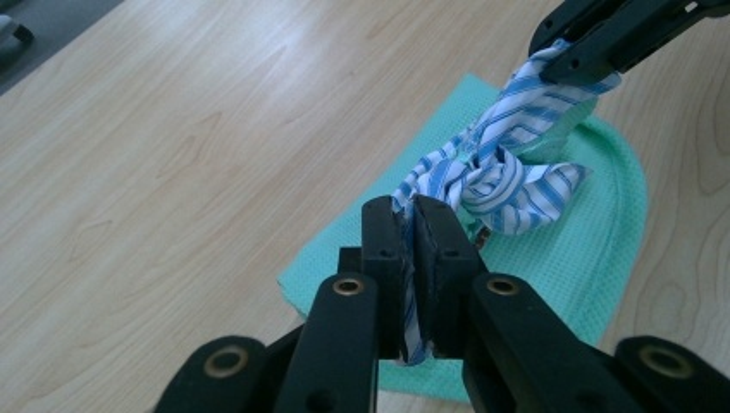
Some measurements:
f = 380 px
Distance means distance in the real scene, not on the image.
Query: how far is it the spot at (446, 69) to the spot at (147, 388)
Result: About 25.2cm.
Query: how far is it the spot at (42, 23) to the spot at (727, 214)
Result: About 179.2cm.
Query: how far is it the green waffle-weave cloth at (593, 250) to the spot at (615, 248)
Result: About 1.0cm.
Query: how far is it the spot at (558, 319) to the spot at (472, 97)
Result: About 19.5cm.
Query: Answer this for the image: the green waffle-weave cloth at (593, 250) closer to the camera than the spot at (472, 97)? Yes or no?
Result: Yes.
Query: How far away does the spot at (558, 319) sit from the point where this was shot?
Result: About 6.1cm.
